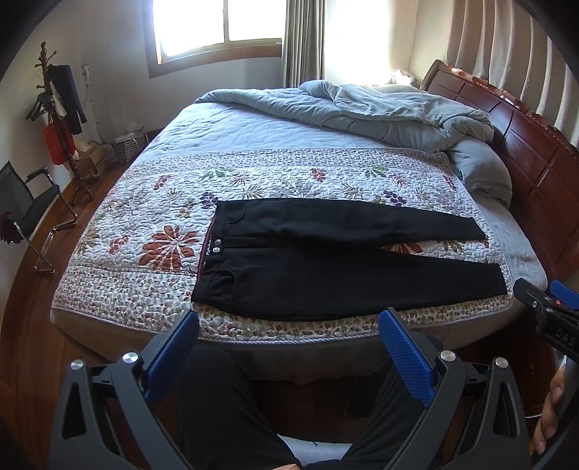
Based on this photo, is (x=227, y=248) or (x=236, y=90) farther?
(x=236, y=90)

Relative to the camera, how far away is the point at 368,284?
0.480 m

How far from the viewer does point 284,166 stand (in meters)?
0.809

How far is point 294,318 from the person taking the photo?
1.413 ft

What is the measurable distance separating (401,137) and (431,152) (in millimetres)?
163

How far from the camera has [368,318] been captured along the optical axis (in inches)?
17.29

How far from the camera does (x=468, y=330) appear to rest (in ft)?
1.478

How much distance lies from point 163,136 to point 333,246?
1.190 metres

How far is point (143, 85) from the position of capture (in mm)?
1492

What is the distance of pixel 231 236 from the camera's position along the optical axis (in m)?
0.560

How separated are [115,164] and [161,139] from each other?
5.051 feet

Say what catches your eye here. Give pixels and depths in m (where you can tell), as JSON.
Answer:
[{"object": "grey duvet", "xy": [379, 108], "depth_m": 0.911}, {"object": "headboard", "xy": [535, 151]}, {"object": "pants", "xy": [326, 268], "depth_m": 0.506}, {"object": "floral quilt", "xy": [152, 217], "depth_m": 0.611}, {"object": "buttons", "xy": [216, 249], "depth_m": 0.533}]

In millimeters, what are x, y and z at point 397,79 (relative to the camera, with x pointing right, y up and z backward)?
(984, 1515, -1409)

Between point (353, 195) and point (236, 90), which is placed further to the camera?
point (236, 90)

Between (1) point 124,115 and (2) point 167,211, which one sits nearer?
(2) point 167,211

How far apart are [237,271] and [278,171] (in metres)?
0.452

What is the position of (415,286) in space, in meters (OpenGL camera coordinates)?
(0.309, -0.098, -0.473)

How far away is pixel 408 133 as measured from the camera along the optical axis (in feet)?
2.781
